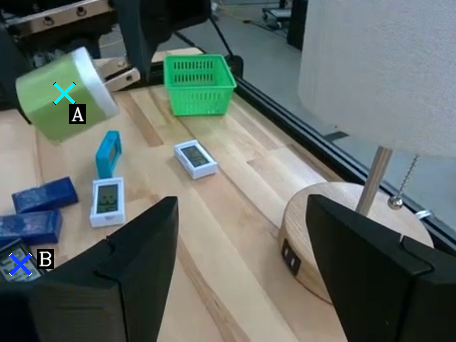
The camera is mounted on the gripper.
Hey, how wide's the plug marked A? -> The breadth of the plug marked A is about 3.5 centimeters.
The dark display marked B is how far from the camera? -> The dark display marked B has a depth from the camera of 29.5 centimeters.
